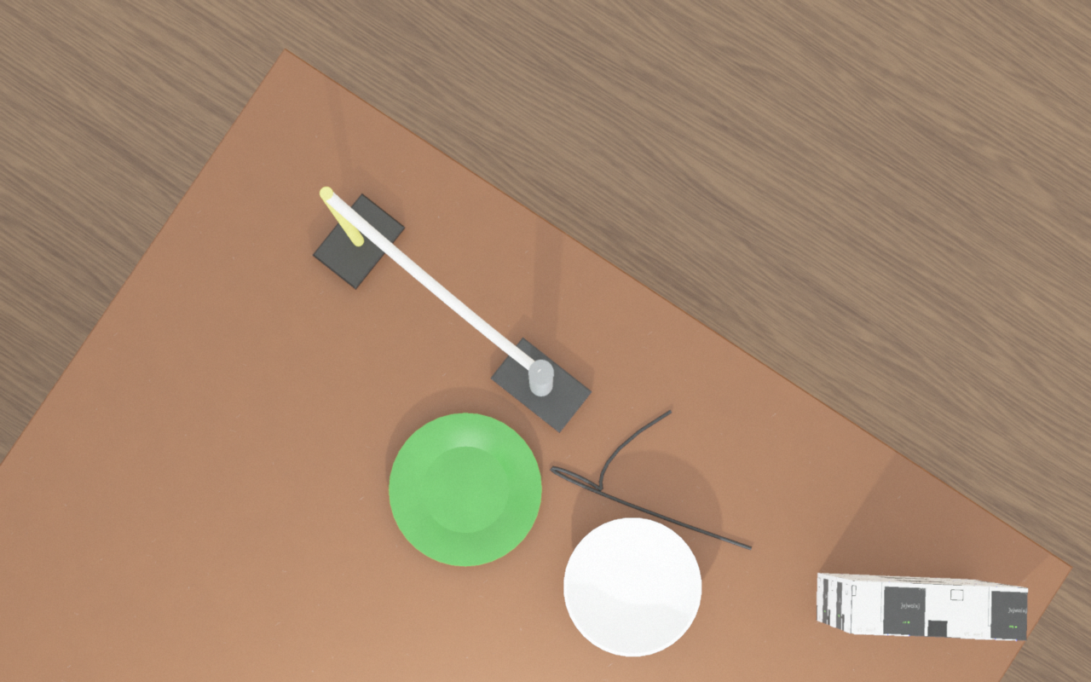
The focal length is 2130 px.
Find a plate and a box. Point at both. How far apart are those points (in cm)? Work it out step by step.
Plate: pixel (464, 489), depth: about 259.8 cm
Box: pixel (922, 606), depth: about 230.1 cm
Difference in the image plane: about 51.8 cm
Depth difference = 259.8 - 230.1 = 29.7 cm
Distance = sqrt(difference in the image plane^2 + depth difference^2) = sqrt(51.8^2 + 29.7^2) = 59.7 cm
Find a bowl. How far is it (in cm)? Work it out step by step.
Position in the image: (632, 586)
Edges: (564, 587), (701, 587)
Span in the image = 701 - 564 = 137 px
Actual span: about 16.4 cm
Depth = focal length * actual span / span in the image = 2130 * 16.4 / 137 = 255.0 cm
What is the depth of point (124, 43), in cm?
356.9
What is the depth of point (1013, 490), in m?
3.510
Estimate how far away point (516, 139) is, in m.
3.557
